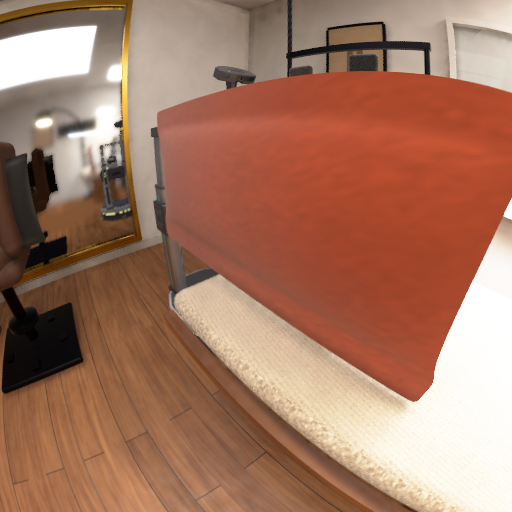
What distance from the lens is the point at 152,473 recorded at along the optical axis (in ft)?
2.239

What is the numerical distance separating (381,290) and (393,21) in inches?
93.53

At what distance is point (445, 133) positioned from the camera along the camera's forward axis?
0.197m

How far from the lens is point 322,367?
0.433 meters

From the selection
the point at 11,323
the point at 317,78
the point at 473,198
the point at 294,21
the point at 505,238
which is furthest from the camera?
the point at 294,21

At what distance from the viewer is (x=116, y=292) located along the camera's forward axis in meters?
1.817

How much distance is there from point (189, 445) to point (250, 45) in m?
3.828

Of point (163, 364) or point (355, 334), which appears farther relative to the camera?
point (163, 364)

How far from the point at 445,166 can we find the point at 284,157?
0.815 feet

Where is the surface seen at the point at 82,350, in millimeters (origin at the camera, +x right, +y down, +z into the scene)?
(-1149, 626, 1239)

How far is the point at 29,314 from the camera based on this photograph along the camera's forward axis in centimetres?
106.9

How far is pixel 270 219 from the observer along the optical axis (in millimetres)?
442

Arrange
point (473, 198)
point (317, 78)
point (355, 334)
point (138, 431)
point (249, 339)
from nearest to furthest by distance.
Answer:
point (473, 198) < point (317, 78) < point (355, 334) < point (249, 339) < point (138, 431)

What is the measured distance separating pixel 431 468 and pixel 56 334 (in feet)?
6.585

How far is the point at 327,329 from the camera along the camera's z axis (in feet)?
1.480

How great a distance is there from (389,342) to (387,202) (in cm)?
22.5

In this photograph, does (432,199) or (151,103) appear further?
(151,103)

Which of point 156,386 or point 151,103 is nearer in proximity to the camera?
point 156,386

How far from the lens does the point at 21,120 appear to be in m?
1.141

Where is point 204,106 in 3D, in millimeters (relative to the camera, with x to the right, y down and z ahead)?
(-129, -373, 519)

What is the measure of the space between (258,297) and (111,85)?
237.8 cm

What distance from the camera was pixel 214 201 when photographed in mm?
570

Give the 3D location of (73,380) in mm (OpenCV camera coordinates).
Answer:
(-1089, 743, 1027)
